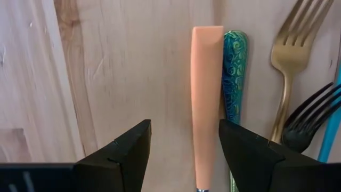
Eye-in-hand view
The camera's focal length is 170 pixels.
Tell me the distance from the camera to the salmon-orange handle at x=207, y=101. I need it in meters.
roughly 0.111 meters
Tell me the distance from the camera to the teal handle at x=233, y=74. I need it in meters.
roughly 0.111 meters
Tell me the distance from the camera to the spot at pixel x=248, y=108. I need it in meters.
roughly 0.125 meters
Tell me the distance from the camera to the spot at pixel x=289, y=172. I need it in meters.
roughly 0.053 meters
Tell me the distance from the camera to the spot at pixel x=26, y=85. I need it in meters.
roughly 0.126 meters
Tell me the distance from the camera to the spot at pixel x=279, y=92. I need it in meters.
roughly 0.122 meters
how far is it the spot at pixel x=279, y=92 to the teal handle at x=233, y=74
I need it in meters.
roughly 0.040 meters
